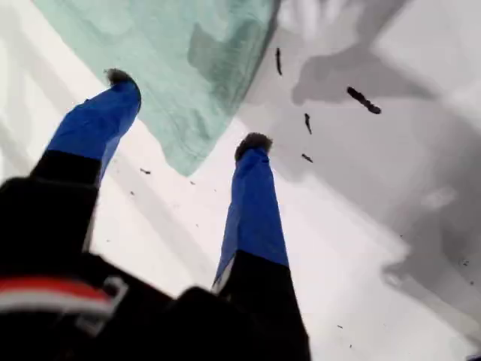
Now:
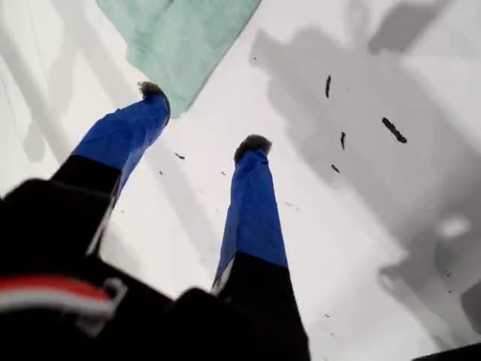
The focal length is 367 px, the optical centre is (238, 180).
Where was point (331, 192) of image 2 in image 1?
[308, 187]
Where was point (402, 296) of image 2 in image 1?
[415, 295]
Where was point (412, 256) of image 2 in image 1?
[415, 249]
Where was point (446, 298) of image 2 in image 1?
[469, 291]
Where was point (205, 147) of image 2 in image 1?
[167, 158]
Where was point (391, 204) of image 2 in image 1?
[379, 189]
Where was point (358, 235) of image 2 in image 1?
[350, 232]
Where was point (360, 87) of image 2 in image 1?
[312, 56]
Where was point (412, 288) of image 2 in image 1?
[424, 285]
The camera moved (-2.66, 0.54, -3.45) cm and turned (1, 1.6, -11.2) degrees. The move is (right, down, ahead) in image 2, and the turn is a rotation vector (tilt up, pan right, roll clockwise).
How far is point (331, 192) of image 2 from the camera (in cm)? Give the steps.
Match in image 1: (308, 187)
Lens distortion: small
With the camera's turn undone = (308, 187) rotated by (-1, -1.6, 11.2) degrees = (294, 206)
Parallax in x = 294 − 331 = -37 px
Pixels from centre = 294 − 238 = 56 px
Depth = (focal length × move right − pixels from centre × move ahead) ÷ parallax = (367 × (-2.66) − 56 × (-3.45)) ÷ (-37) = (-976.22 − (-193.2)) ÷ (-37) = -783.02 ÷ (-37) = 21.2 cm
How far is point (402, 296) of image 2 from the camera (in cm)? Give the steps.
Match in image 1: (415, 295)
Lens distortion: small
With the camera's turn undone = (415, 295) rotated by (-1, -1.6, 11.2) degrees = (378, 332)
Parallax in y = 332 − 296 = 36 px
Pixels from centre = 332 − 180 = 152 px
Depth = (focal length × move down − pixels from centre × move ahead) ÷ parallax = (367 × 0.54 − 152 × (-3.45)) ÷ 36 = (198.18 − (-524.4)) ÷ 36 = 722.58 ÷ 36 = 20.1 cm
